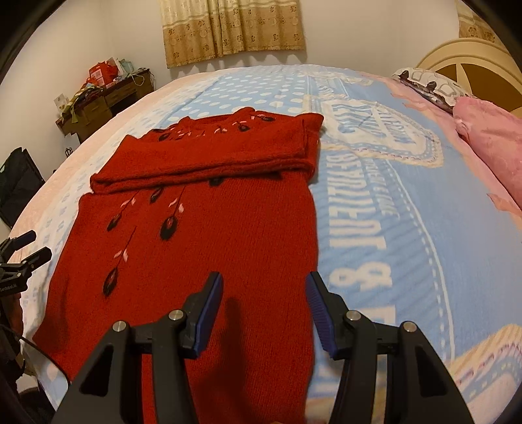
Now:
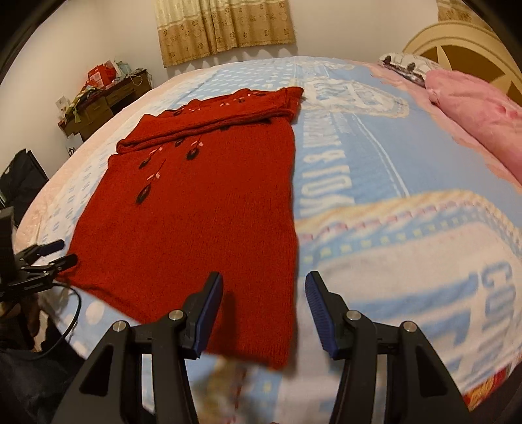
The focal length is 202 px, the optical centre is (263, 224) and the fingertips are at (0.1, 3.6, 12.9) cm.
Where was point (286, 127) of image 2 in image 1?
[303, 190]
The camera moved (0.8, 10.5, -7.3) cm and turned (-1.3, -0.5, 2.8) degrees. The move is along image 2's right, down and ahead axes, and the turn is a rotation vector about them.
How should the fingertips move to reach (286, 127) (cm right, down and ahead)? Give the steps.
In image 1: (303, 190)
Lens distortion: too large to triangulate
Estimated depth ≈ 26.7 cm
Right of the camera ≈ 3.3 cm
Down from the camera ≈ -14.2 cm
From the fingertips = (right, down, depth) - fingertips = (3.3, -14.2, 26.7) - (0.1, 3.6, 12.9) = (3.2, -17.8, 13.8) cm
Would the fingertips close on that exact spot? no
